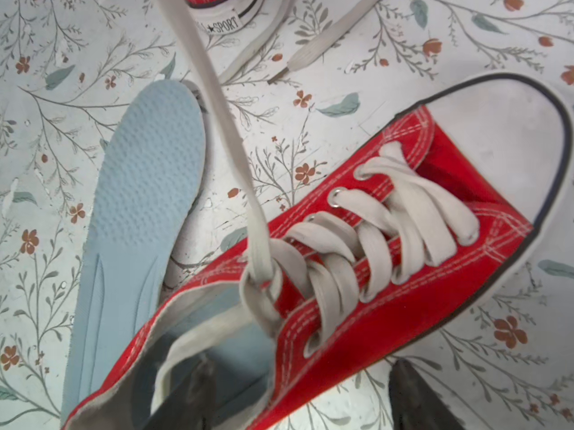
> How far would the fingers have to move in a straight line to touch the red shoe at pixel (412, 232), in centimeters? Number only.
6.8
> How far do I need to slide sideways to line up with the loose light-blue insole at pixel (141, 204), in centimeters? Number only. Use signs: + is right.
-11.3
